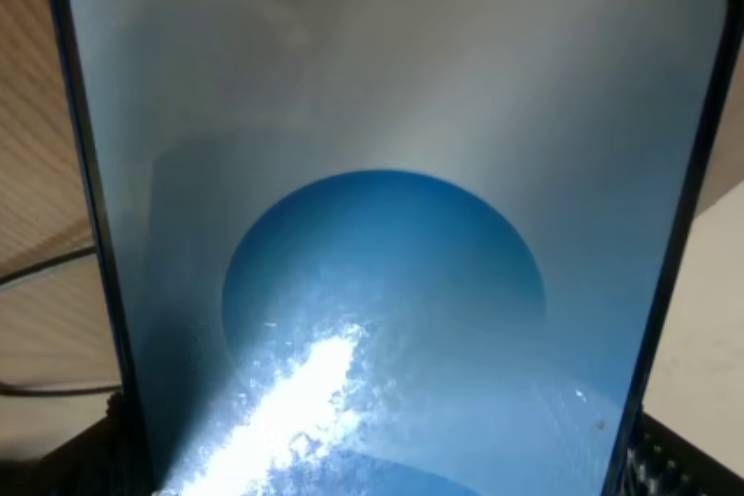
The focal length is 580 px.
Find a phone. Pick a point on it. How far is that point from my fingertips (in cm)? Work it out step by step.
Where the fingertips would meet: at (376, 444), depth ≈ 9.5 cm
Phone: at (399, 108), depth ≈ 6.8 cm
Forward = object depth - fingertip depth = 6.8 - 9.5 = -2.7 cm
Right of the fingertips ≈ 0.3 cm
Down from the fingertips ≈ -4.9 cm
Distance = √(forward² + right² + down²) = √((-2.7)² + 0.3² + (-4.9)²) = 5.6 cm
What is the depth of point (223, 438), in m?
0.088
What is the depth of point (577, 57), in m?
0.065
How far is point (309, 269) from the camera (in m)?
0.076
